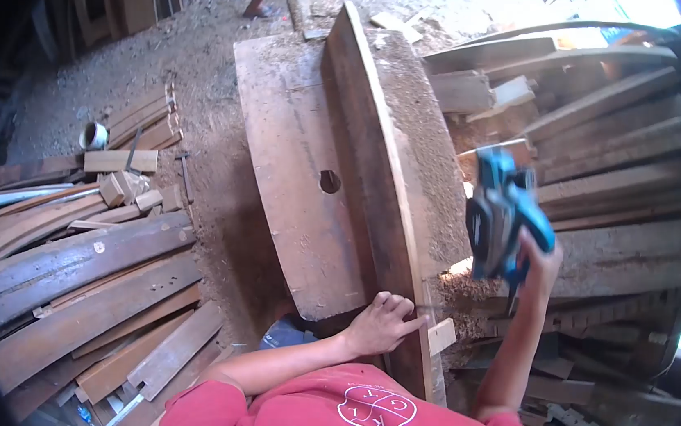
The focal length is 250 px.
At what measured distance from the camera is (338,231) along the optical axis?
26.41 inches

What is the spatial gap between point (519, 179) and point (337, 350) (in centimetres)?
43.9

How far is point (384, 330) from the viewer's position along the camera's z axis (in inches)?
16.47

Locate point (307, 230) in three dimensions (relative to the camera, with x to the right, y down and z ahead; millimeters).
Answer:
(-86, 44, 649)

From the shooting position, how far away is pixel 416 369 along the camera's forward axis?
0.519 metres

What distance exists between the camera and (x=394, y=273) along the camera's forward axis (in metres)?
0.576

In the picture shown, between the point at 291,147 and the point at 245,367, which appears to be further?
the point at 291,147

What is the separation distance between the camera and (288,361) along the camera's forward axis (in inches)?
15.11

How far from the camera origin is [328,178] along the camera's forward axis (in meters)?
0.675

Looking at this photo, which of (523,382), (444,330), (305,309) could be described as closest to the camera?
(523,382)

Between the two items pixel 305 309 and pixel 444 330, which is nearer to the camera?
pixel 305 309

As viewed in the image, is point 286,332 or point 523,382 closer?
point 523,382

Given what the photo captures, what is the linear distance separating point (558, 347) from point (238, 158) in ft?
6.916

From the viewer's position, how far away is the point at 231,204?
1.265 m

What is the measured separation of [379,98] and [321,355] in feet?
1.770

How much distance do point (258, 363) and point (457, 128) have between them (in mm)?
1364

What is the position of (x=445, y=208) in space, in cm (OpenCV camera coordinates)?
(33.2, -1.6, 75.3)

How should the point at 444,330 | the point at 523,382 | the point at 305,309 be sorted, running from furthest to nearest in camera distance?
the point at 444,330 > the point at 305,309 > the point at 523,382

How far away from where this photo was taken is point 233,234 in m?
1.254

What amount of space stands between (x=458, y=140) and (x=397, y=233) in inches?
38.01

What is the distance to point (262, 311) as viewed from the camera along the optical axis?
1226mm

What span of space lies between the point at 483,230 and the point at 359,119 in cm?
41.1

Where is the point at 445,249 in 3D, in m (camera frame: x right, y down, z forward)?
(0.329, 0.112, 0.740)
